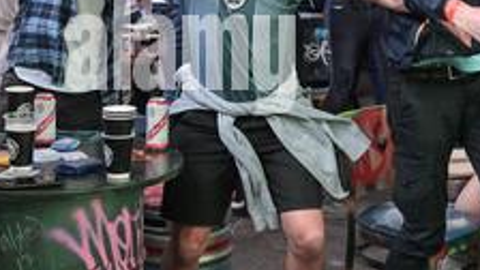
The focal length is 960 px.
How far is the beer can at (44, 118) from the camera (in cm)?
338.7
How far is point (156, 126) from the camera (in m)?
3.35
